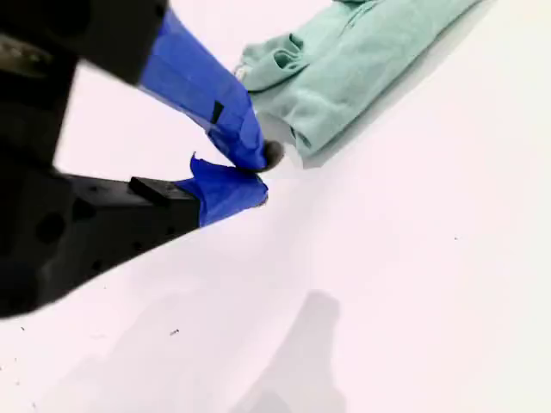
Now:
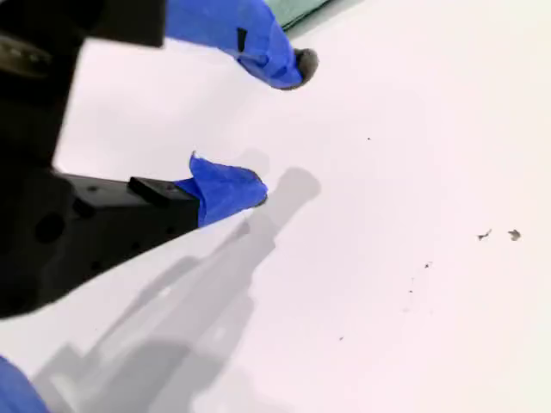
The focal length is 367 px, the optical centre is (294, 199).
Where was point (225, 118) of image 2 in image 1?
[297, 249]
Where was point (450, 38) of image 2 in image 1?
[505, 142]
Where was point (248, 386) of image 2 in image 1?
out of view
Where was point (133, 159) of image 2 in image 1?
[216, 305]
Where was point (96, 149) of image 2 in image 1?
[181, 296]
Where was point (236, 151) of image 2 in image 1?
[315, 286]
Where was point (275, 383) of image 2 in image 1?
out of view
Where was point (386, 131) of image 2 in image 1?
[471, 250]
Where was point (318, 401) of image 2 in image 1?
out of view
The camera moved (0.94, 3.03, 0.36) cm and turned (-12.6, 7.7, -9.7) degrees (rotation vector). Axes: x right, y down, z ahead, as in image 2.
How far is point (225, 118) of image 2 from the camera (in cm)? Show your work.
Same point in image 1: (297, 249)
Lens distortion: too large to triangulate
Depth by eye ≈ 19.2 cm
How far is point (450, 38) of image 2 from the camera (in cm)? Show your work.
Same point in image 1: (505, 142)
Lens distortion: too large to triangulate
Depth by eye ≈ 18.2 cm
